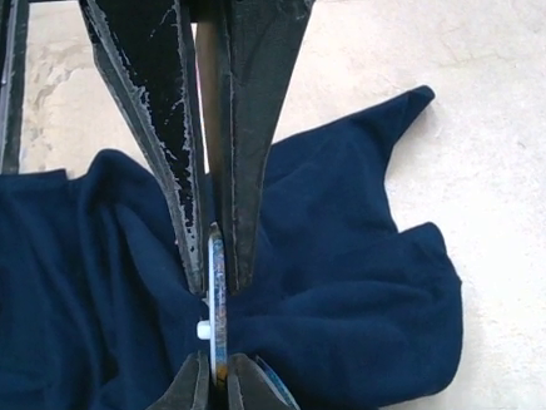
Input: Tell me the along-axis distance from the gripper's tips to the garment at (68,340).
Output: 3.6 in
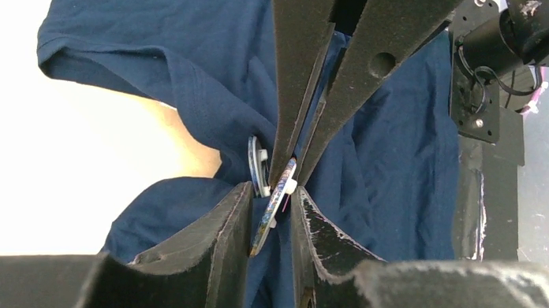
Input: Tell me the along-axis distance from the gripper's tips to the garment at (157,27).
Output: 7.4 in
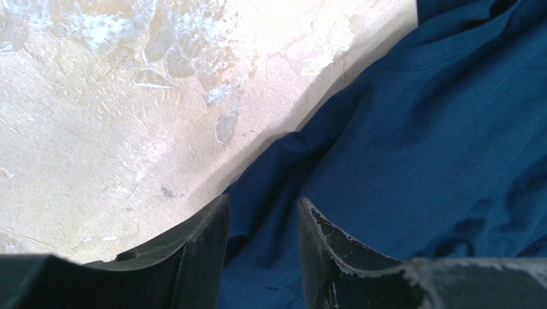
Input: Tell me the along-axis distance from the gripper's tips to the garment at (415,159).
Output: 2.1 in
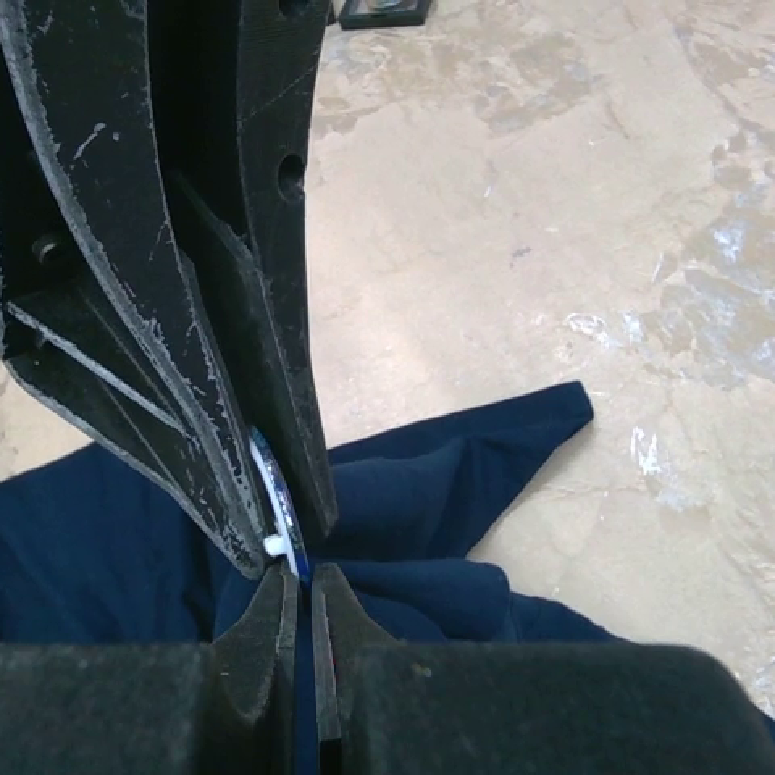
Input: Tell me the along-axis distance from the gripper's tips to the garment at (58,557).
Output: 6.2 in
